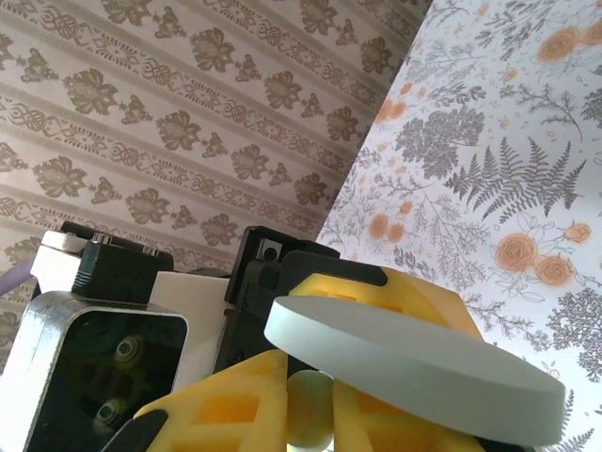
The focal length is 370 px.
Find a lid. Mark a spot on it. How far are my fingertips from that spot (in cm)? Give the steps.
Where the fingertips would meet: at (308, 365), depth ≈ 9.3 cm
Lid: at (435, 372), depth ≈ 5.6 cm
Forward = object depth - fingertip depth = 5.6 - 9.3 = -3.7 cm
Right of the fingertips ≈ 1.9 cm
Down from the fingertips ≈ -1.3 cm
Straight-line distance = √(forward² + right² + down²) = √((-3.7)² + 1.9² + (-1.3)²) = 4.4 cm
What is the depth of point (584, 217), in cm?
32.8
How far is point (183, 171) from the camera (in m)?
0.640
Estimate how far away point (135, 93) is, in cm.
57.2
